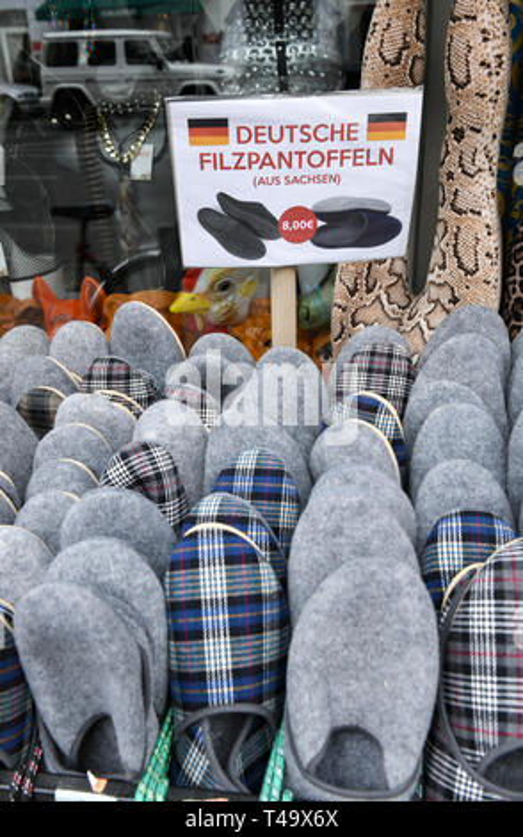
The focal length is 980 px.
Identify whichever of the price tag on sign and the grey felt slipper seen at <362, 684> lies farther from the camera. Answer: price tag on sign
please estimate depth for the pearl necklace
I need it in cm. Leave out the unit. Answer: 183.2
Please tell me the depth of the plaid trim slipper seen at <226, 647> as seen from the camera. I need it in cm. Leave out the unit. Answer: 84.8
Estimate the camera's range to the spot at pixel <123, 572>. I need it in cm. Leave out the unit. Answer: 84.7
